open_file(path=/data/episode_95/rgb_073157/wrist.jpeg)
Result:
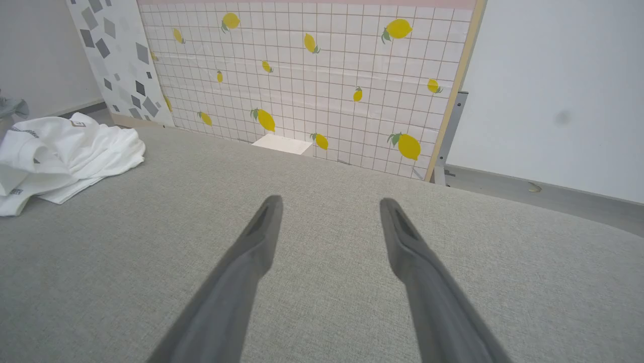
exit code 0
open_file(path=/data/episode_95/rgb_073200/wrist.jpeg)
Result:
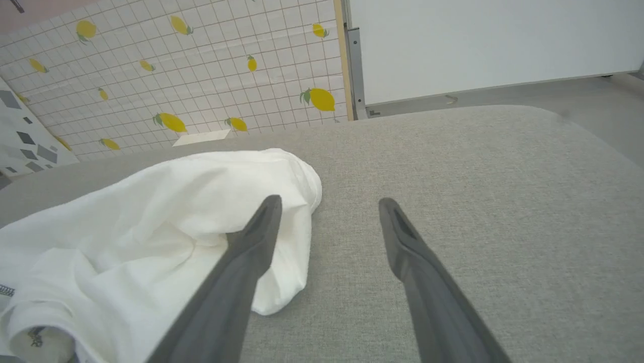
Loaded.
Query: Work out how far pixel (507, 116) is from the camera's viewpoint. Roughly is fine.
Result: 0.34 m.
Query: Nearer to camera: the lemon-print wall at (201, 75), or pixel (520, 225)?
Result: Pixel (520, 225).
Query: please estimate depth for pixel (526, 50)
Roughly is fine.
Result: 0.90 m.
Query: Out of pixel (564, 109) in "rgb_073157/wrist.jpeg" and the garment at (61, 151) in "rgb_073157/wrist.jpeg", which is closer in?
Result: The garment at (61, 151) in "rgb_073157/wrist.jpeg".
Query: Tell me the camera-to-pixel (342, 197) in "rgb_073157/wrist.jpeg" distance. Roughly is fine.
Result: 0.35 m.
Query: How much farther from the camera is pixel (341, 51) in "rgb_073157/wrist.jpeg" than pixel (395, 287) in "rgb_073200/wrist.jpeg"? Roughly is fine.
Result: 0.63 m.
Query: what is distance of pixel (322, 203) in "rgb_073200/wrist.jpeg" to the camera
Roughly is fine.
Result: 0.25 m.
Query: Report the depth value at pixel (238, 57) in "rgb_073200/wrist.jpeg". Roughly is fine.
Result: 0.79 m.
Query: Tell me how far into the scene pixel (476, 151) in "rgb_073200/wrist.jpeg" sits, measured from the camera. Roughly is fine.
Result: 0.29 m.
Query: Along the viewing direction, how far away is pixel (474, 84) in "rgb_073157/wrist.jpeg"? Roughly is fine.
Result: 0.87 m.
